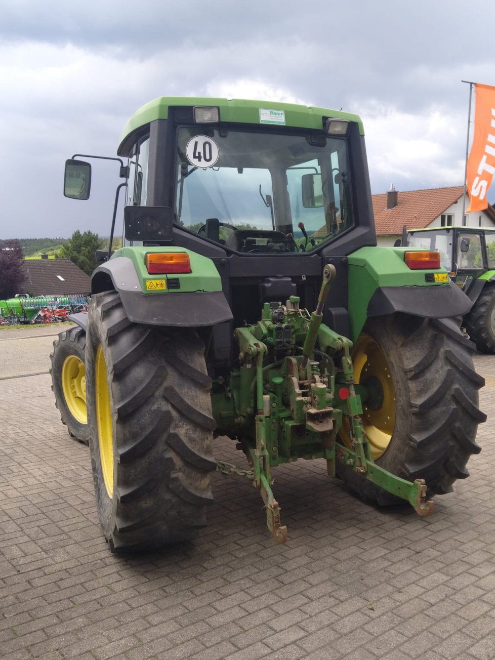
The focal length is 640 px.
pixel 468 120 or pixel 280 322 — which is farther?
pixel 468 120

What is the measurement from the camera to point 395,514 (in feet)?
13.4

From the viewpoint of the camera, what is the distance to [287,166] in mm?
4294

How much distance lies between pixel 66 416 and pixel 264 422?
10.1 feet

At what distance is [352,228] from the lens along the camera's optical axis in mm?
4388

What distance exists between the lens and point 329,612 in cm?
297

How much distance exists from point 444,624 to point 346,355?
5.06 ft

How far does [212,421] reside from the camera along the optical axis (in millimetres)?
3282

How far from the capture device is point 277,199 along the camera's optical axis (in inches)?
167

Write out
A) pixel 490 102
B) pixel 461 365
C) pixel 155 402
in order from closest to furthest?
pixel 155 402 → pixel 461 365 → pixel 490 102

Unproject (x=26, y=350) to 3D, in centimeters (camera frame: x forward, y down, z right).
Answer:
(1352, 43, -466)

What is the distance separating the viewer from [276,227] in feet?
13.9

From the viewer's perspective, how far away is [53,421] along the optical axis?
271 inches

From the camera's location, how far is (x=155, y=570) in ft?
11.1

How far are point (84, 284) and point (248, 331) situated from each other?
40986 millimetres

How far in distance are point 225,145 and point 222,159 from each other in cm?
9

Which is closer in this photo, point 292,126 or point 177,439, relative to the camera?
point 177,439

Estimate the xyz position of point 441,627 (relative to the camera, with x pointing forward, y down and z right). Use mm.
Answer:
(2824, 1343, 875)

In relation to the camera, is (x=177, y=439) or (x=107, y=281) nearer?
(x=177, y=439)

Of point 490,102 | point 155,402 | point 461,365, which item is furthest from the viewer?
point 490,102

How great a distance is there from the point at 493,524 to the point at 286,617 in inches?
66.6

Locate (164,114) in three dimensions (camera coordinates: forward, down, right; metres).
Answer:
(3.90, -1.31, -0.50)

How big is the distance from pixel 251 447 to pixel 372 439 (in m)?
0.90
